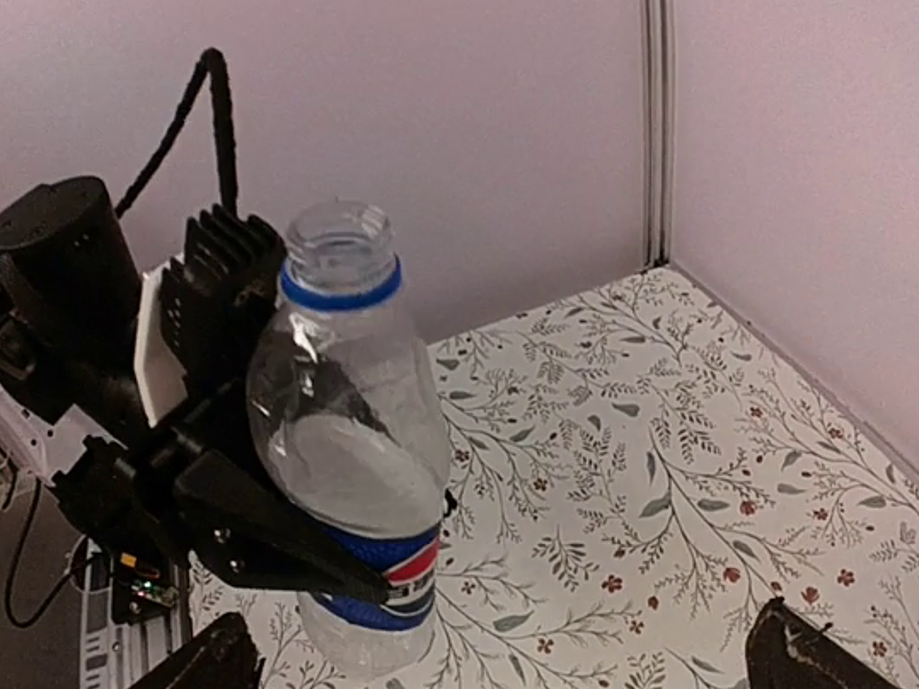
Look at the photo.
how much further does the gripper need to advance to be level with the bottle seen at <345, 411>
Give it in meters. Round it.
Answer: 0.06 metres or so.
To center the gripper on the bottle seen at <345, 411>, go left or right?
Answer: I'm going with left.
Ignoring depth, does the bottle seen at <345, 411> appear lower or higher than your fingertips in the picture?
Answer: In the picture, the bottle seen at <345, 411> appears higher than the fingertips.
